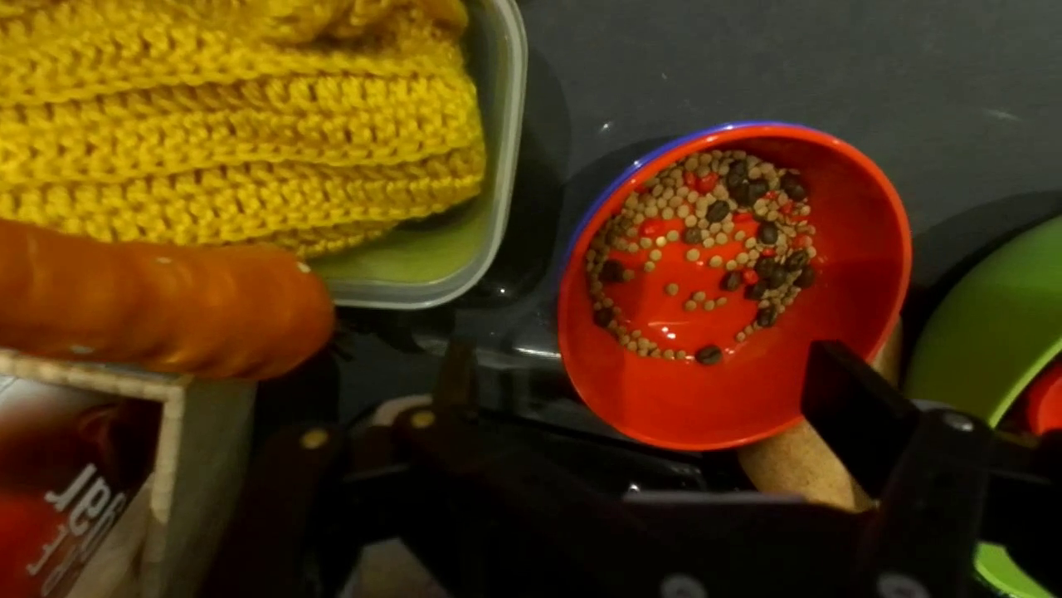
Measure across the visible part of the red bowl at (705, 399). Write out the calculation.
Physical size ≈ 14.0 cm
Edge pixels: (586, 404), (872, 161)
Size in the image = √((872 - 586)² + (404 - 161)²) = 375 px
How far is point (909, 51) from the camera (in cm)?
24.5
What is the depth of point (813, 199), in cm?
25.5
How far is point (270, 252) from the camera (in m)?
0.171
